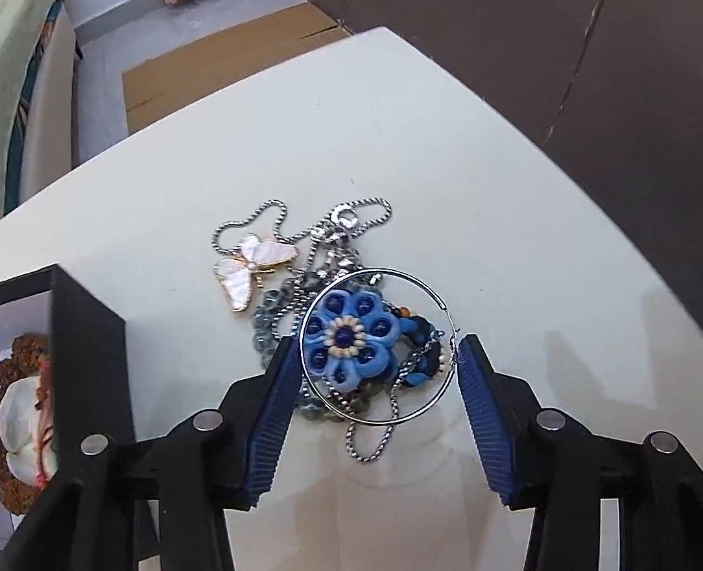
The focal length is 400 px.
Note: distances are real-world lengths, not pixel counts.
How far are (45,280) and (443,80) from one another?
26.6 cm

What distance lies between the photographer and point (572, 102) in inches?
19.95

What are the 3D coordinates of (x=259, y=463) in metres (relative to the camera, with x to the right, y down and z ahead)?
(-0.020, 0.038, 0.077)

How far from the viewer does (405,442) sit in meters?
0.157

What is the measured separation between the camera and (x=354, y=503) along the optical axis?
0.484 feet

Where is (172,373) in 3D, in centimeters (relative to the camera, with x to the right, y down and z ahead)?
(-8.5, 4.3, 17.3)

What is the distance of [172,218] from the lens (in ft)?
0.685

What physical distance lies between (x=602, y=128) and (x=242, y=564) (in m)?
0.650

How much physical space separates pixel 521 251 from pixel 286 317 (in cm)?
12.0

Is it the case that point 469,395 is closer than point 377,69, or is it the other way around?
point 469,395

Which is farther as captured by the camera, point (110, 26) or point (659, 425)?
point (110, 26)

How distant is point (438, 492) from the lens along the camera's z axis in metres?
0.147

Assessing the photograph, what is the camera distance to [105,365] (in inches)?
6.04

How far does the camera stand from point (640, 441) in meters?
0.142

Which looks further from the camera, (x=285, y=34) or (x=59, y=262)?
(x=285, y=34)

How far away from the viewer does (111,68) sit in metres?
1.034

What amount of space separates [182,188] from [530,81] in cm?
60.0

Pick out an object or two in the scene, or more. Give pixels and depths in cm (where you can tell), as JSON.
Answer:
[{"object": "silver hoop", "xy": [429, 293]}, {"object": "pearly butterfly pendant", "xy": [253, 271], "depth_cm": 19.2}, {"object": "black box", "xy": [85, 348], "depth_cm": 14.0}, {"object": "brown bead bracelet", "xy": [10, 367]}, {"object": "white table", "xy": [441, 153], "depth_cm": 21.7}]
